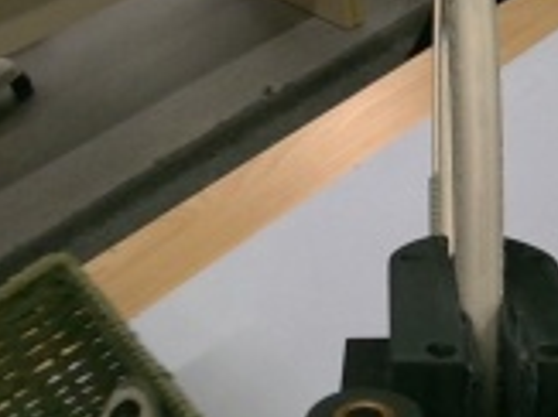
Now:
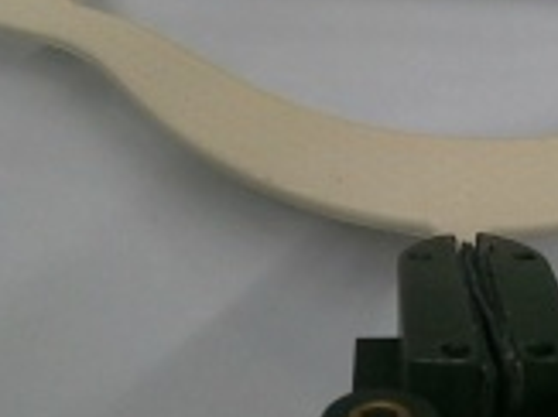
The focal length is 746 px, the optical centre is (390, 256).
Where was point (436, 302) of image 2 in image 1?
on the gripper
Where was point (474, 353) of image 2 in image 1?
on the gripper
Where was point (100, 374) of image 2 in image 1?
out of view
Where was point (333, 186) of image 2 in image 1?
out of view
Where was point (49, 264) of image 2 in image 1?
out of view
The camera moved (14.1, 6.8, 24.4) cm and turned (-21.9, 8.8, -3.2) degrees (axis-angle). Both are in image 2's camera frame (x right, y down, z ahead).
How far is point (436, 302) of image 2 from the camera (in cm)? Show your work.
Match in image 1: it moves with the camera, so can't triangulate
Depth ≈ 8.6 cm
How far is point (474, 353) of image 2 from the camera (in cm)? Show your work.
Match in image 1: it moves with the camera, so can't triangulate
Depth ≈ 7.6 cm
